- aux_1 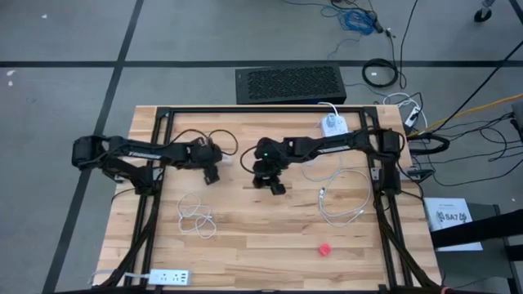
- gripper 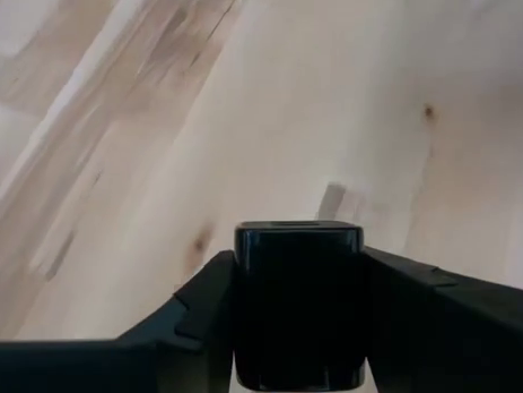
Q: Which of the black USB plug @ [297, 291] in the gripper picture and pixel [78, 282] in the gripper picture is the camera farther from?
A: pixel [78, 282] in the gripper picture
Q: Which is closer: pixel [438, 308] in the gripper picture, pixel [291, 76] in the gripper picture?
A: pixel [438, 308] in the gripper picture
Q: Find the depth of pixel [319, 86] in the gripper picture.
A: 21.9 cm
